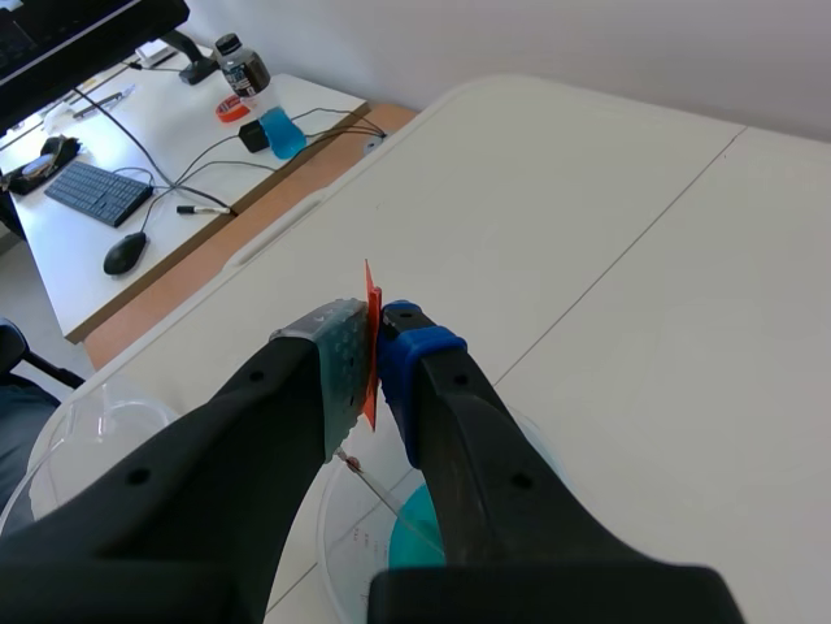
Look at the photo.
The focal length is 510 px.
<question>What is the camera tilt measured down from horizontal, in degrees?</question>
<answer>49 deg</answer>
